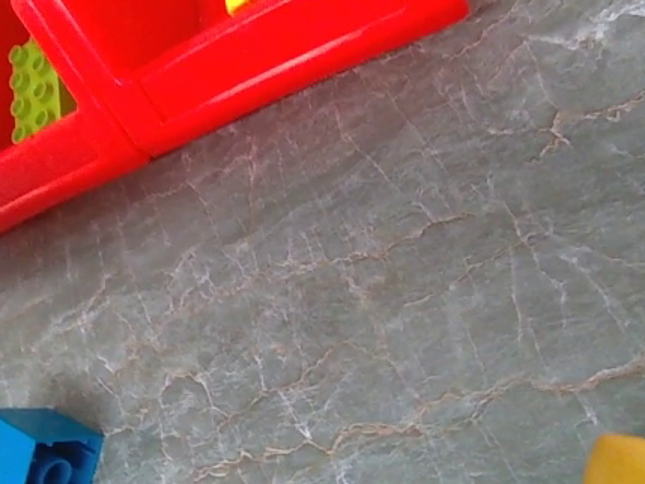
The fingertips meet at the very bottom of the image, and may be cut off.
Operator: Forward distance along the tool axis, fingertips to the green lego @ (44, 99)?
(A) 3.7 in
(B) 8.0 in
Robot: (B)
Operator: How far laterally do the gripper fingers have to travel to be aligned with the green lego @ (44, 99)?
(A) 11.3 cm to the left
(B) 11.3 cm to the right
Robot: (A)
